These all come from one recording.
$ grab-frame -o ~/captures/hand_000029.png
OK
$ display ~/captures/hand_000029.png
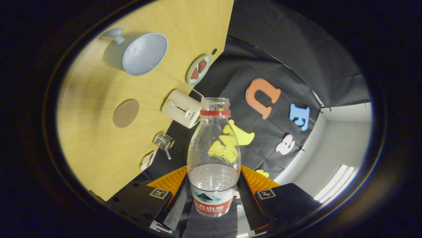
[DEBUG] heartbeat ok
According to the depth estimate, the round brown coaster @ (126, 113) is 24.3 cm from the camera.
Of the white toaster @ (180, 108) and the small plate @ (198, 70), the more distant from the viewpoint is the small plate.
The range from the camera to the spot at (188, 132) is 78.1 cm.
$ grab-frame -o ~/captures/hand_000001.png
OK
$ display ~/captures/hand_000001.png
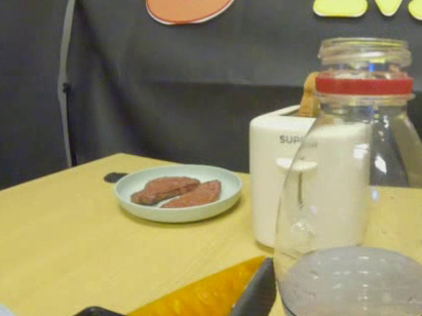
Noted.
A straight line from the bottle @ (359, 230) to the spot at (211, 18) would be 73.7 cm long.
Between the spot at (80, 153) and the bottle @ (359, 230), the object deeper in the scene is the spot at (80, 153).
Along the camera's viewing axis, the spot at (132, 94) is 85.5 cm out.
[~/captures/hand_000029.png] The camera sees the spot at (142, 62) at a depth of 10.9 cm.
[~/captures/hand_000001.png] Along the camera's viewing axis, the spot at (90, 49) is 91.2 cm out.
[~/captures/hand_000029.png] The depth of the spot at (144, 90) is 27.0 cm.
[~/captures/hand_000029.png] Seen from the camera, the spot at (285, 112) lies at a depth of 87.8 cm.
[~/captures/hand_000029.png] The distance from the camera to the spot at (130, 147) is 36.5 cm.
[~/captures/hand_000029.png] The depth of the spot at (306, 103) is 87.7 cm.
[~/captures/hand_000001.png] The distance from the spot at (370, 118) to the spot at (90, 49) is 97.6 cm.
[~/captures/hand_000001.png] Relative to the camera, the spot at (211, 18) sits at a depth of 72.3 cm.
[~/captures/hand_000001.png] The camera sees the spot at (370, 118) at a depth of 9.9 cm.
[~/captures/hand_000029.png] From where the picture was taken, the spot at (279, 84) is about 79.2 cm away.
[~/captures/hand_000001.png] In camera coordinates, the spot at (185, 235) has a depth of 41.5 cm.
